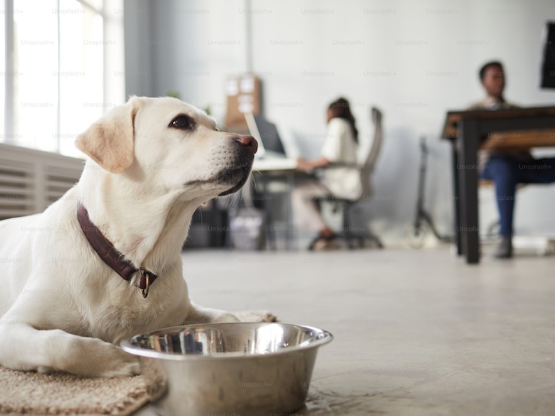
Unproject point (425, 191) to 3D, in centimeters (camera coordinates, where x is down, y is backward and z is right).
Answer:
(-22, -671, 192)

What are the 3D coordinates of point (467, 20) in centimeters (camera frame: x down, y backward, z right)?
(-244, -671, 247)

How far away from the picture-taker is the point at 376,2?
6959 millimetres

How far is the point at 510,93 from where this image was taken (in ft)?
21.7

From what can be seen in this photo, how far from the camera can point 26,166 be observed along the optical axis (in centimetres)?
355

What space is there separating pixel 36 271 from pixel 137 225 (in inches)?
10.1

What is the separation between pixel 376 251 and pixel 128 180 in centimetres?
446

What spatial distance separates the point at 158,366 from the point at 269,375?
180 mm

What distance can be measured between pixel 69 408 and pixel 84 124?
4966 millimetres

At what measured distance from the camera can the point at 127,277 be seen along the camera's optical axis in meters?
1.18

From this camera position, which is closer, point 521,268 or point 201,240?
point 521,268

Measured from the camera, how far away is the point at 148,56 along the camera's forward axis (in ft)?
24.8

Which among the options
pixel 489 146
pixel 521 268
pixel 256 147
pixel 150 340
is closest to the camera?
pixel 150 340

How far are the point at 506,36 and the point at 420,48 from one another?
3.56ft

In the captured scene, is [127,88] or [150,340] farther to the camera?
[127,88]

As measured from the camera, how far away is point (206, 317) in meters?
1.40

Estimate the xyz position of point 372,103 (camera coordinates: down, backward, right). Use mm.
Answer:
(-1393, -6914, 1264)

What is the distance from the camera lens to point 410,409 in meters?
0.84

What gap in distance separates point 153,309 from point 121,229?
20 cm

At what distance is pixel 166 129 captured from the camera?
50.2 inches

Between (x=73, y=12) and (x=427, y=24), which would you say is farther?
(x=427, y=24)

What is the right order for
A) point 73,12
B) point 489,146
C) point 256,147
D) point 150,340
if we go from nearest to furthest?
point 150,340 → point 256,147 → point 489,146 → point 73,12

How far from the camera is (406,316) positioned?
1.72 m
